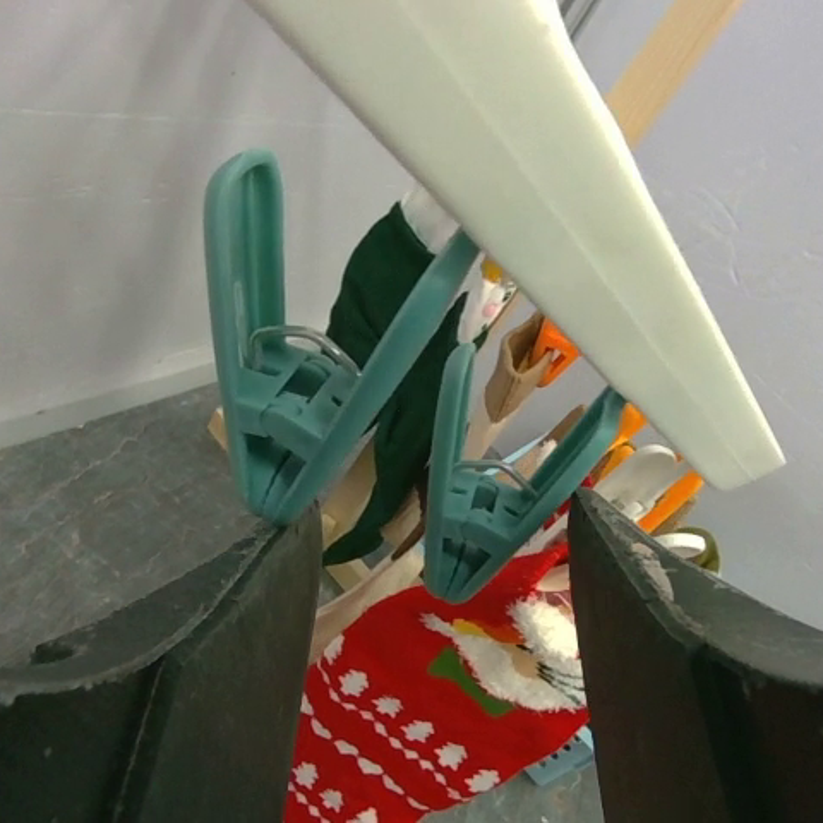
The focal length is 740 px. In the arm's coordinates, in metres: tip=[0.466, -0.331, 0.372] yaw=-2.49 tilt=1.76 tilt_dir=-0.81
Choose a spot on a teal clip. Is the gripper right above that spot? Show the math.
Teal clip: at (494, 498)
Going straight down, the gripper lands at: (442, 506)
Offset right in the image ≈ 0.008 m
Offset up in the image ≈ 0.001 m
Image right, in the arm's axes = (cos(yaw), sin(yaw)) = (cos(-2.49), sin(-2.49)) = (-0.795, -0.606)
Image up, in the arm's axes = (-sin(yaw), cos(yaw)) = (0.606, -0.795)
Move = offset right · image right + offset up · image up = 0.008 · (-0.795, -0.606) + 0.001 · (0.606, -0.795) = (-0.006, -0.006) m
Target = tip + move = (0.466, -0.331) + (-0.006, -0.006) = (0.460, -0.337) m
Distance to move = √((-0.006)² + (-0.006)²) = 0.008 m
Lined up (within 0.02 m)? 0.008 < 0.02, so yes
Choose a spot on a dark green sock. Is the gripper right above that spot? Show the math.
Dark green sock: at (383, 282)
Going straight down, the gripper lands at: (442, 506)
Offset right in the image ≈ 0.012 m (measured parallel to the ground, though from here the point appears left of the landing spot)
Offset up in the image ≈ 0.280 m
Image right, in the arm's axes = (cos(yaw), sin(yaw)) = (cos(-2.49), sin(-2.49)) = (-0.795, -0.606)
Image up, in the arm's axes = (-sin(yaw), cos(yaw)) = (0.606, -0.795)
Move = offset right · image right + offset up · image up = 0.012 · (-0.795, -0.606) + 0.280 · (0.606, -0.795) = (0.160, -0.230) m
Target = tip + move = (0.466, -0.331) + (0.160, -0.230) = (0.626, -0.561) m
Distance to move = √(0.160² + (-0.230)²) = 0.280 m
Lined up (within 0.02 m)? 0.280 ≥ 0.02, so no
